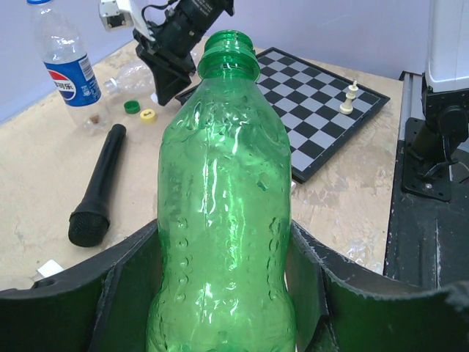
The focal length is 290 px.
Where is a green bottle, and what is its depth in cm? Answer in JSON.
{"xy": [222, 301], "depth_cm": 9.5}
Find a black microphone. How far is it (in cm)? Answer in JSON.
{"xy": [90, 223], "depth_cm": 35.8}
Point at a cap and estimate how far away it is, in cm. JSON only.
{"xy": [130, 106], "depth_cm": 57.5}
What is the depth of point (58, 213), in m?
0.413
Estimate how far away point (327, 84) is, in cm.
61.8
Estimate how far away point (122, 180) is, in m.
0.458
